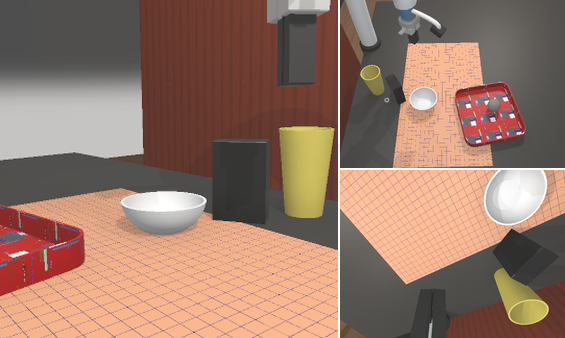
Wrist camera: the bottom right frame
> Which would the camera see as farther away: the box at (522, 257) or the surface at (431, 250)?
The surface at (431, 250), by depth.
> What's the depth of the bowl at (515, 192) in this frame?
It's about 0.235 m away.
> i need the depth for the cup at (517, 295)
It's about 0.229 m away.
> Quick one: the surface at (447, 248) or the surface at (560, 313), which is farther out from the camera?
The surface at (560, 313).
> For the log: distance between the surface at (392, 243) and the box at (522, 257)?
0.269 m or so.
